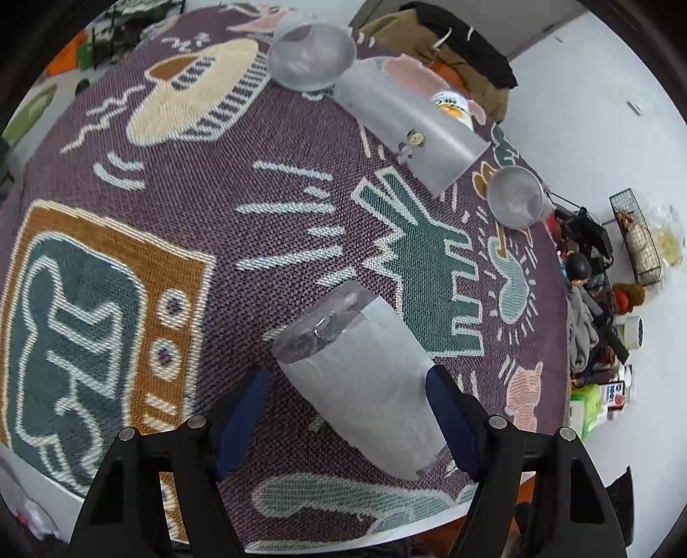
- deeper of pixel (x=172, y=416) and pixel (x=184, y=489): pixel (x=172, y=416)
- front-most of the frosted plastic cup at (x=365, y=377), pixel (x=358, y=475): the frosted plastic cup at (x=365, y=377)
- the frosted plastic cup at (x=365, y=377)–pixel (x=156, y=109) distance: 26.0 centimetres
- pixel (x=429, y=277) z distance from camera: 22.3 centimetres
